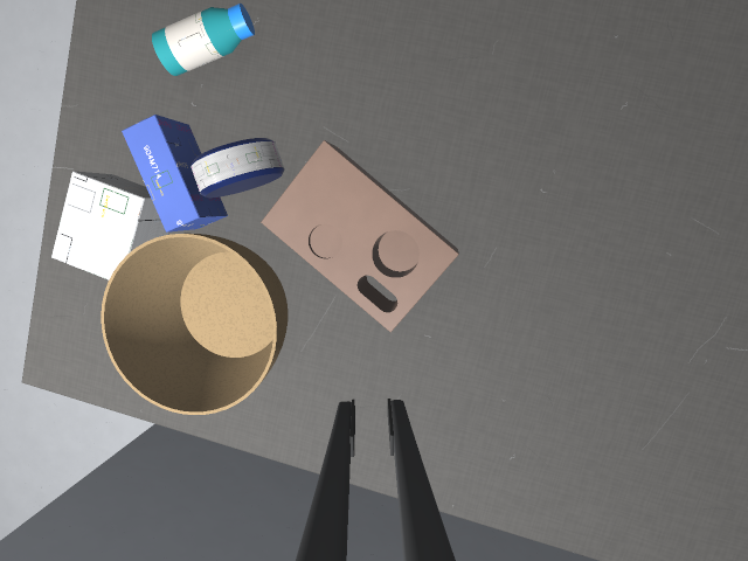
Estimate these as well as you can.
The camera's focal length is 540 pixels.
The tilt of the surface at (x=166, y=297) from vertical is 19 degrees.
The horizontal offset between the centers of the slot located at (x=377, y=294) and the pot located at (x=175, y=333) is 17.0 centimeters.
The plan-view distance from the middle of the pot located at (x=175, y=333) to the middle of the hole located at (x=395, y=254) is 19.6 centimeters.
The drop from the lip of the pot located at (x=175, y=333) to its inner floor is 10.3 centimeters.
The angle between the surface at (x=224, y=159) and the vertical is 83 degrees.
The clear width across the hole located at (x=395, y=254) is 4.4 centimeters.
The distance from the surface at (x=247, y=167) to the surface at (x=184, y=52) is 14.1 centimeters.
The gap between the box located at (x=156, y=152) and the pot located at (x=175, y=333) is 1.0 centimeters.
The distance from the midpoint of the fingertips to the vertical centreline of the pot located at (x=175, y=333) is 21.1 centimeters.
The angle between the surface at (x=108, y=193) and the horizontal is 1 degree.
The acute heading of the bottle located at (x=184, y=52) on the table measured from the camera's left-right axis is 19 degrees.
